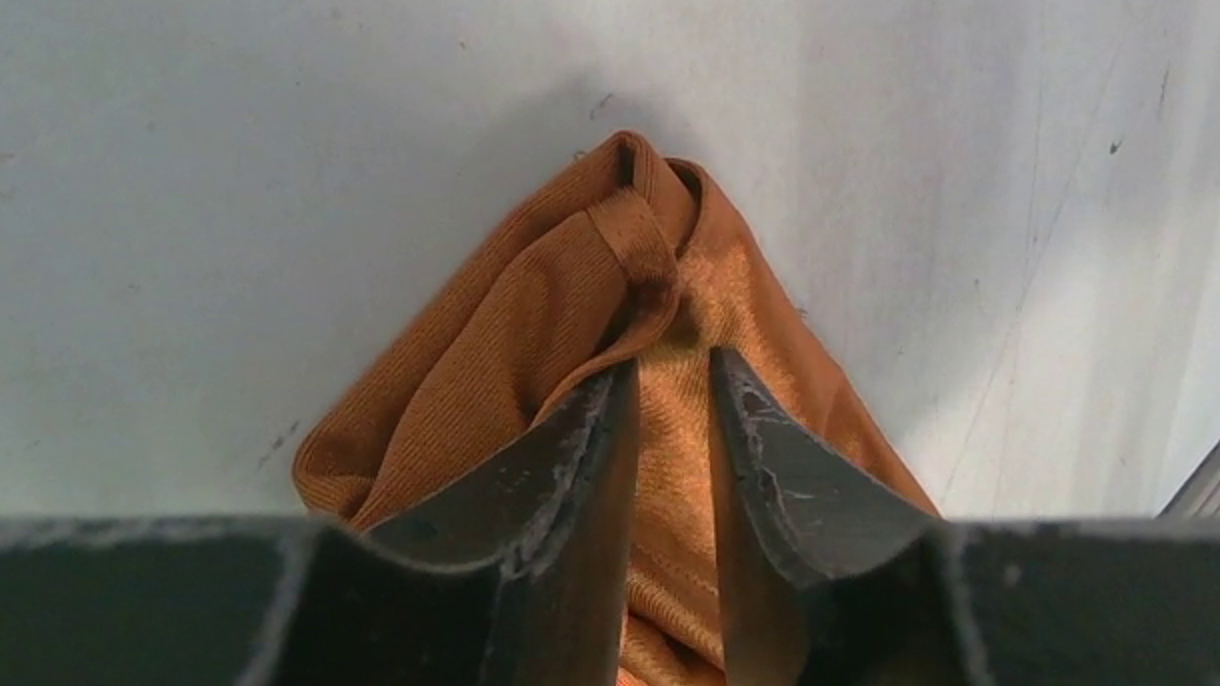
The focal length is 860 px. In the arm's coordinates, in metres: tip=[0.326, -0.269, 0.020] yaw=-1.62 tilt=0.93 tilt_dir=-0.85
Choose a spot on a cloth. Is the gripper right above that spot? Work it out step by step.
Cloth: at (619, 273)
Going straight down, the gripper lands at: (659, 363)
Error right in the picture ≈ -0.011 m
Error up in the picture ≈ 0.019 m
Picture right, in the arm's axes = (cos(yaw), sin(yaw)) = (cos(-1.62), sin(-1.62)) = (-0.049, -0.999)
Picture up, in the arm's axes = (-sin(yaw), cos(yaw)) = (0.999, -0.049)
Move = error right · picture right + error up · picture up = -0.011 · (-0.049, -0.999) + 0.019 · (0.999, -0.049) = (0.020, 0.010) m
Goal = tip + move = (0.326, -0.269) + (0.020, 0.010) = (0.346, -0.259) m
Length of the move = √(0.020² + 0.010²) = 0.022 m
Lined up (within 0.02 m)? 0.022 ≥ 0.02, so no
